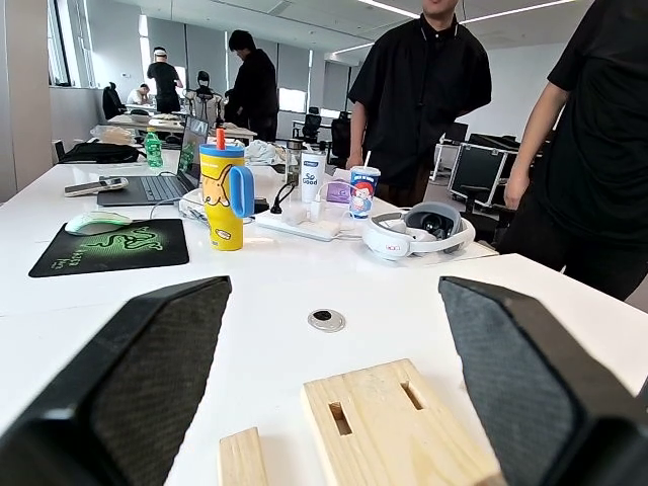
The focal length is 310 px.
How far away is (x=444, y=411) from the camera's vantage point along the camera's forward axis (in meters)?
0.276

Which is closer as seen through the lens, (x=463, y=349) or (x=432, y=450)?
(x=463, y=349)

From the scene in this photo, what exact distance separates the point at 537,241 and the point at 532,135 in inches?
12.94

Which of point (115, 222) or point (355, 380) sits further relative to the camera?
point (115, 222)

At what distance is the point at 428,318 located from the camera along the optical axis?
43.8 centimetres

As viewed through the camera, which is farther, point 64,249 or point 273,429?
point 64,249

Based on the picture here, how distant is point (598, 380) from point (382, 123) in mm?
1317

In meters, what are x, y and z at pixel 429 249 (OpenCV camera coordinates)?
(0.192, -0.030, 0.593)

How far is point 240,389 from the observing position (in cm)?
29.6

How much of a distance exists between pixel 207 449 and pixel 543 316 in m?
0.266

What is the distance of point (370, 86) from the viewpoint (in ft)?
3.950

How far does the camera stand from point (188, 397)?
0.074 metres

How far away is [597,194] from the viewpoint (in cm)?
83.2

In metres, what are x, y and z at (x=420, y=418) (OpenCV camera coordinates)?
(0.078, 0.133, 0.267)

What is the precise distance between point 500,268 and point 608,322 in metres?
0.183

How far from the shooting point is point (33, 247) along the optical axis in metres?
0.464

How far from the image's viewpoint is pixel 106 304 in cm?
37.7

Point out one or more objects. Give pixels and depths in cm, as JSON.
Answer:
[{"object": "seat board", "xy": [396, 411], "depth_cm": 26.9}]
